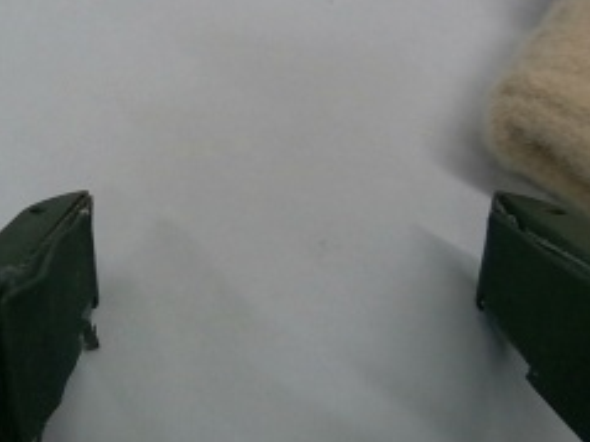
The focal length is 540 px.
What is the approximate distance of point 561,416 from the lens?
78 mm

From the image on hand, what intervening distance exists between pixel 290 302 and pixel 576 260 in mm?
51

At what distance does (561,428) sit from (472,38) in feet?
0.304

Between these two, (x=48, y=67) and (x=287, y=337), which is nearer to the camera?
(x=287, y=337)

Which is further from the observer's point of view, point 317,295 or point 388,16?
point 388,16

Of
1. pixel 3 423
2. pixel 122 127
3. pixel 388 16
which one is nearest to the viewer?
pixel 3 423

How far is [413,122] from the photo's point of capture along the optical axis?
5.02 inches

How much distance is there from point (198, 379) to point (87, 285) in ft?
0.093

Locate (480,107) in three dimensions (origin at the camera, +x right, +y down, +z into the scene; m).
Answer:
(0.044, -0.027, 0.131)

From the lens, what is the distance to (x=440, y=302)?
0.109m

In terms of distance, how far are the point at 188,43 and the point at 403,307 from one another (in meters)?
0.083

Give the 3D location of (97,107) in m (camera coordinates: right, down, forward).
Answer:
(-0.047, -0.027, 0.124)

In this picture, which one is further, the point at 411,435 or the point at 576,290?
the point at 411,435

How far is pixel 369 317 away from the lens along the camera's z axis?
0.107 metres

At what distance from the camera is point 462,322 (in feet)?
0.354

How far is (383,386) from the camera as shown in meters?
0.102

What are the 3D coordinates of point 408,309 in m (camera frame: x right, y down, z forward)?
(0.022, 0.017, 0.108)

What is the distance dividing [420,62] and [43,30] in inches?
3.86

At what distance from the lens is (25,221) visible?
7.6 cm

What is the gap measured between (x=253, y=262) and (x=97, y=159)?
0.142 feet

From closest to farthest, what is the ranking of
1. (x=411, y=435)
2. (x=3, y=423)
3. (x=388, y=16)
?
1. (x=3, y=423)
2. (x=411, y=435)
3. (x=388, y=16)

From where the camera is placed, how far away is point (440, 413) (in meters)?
0.101

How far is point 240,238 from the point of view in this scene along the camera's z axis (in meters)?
0.112
